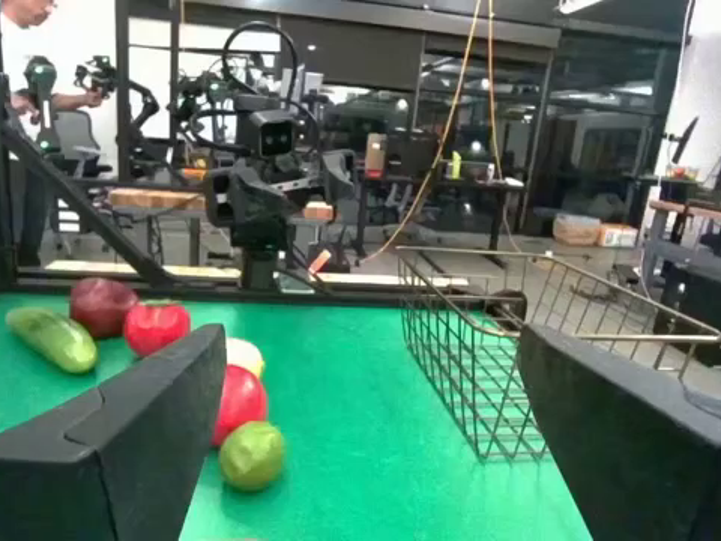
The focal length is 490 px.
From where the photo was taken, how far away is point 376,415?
1.541ft

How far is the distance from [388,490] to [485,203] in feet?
15.274

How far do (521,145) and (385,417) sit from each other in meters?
4.944

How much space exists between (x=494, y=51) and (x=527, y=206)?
1567 mm

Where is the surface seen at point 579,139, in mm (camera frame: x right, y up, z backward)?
(2221, 1339, -5050)

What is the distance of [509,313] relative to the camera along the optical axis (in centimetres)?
76.6

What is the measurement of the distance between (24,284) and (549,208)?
17.028 ft

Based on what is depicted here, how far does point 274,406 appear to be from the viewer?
464 mm

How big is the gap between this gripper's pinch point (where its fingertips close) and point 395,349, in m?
0.529

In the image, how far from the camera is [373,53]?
13.825 ft

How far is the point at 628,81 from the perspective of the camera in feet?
16.292

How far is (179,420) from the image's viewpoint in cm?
8.0

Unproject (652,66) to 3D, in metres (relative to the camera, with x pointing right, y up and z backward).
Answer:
(2.904, 2.026, -4.940)

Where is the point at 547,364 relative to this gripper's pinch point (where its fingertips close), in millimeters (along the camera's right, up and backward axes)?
(30, 0, 12)

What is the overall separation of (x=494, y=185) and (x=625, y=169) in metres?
1.775

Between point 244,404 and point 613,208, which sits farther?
point 613,208

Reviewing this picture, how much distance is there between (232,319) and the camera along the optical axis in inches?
25.93

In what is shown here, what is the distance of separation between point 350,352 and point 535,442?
0.773ft

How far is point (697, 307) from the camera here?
9.879 feet

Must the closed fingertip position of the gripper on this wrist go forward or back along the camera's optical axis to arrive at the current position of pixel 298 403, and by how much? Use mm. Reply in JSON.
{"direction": "forward", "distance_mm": 365}

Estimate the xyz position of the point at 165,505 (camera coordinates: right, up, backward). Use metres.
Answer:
(-0.031, -0.038, -0.076)

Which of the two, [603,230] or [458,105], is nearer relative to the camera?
[458,105]

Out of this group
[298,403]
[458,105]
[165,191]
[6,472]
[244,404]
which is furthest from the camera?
[458,105]

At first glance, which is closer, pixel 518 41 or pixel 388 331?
pixel 388 331

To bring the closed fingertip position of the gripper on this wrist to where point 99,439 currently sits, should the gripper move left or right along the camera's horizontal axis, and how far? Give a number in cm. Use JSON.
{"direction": "left", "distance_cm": 3.8}

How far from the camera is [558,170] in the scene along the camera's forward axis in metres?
5.102

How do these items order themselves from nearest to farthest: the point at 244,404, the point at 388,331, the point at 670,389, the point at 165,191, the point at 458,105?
the point at 670,389, the point at 244,404, the point at 388,331, the point at 165,191, the point at 458,105
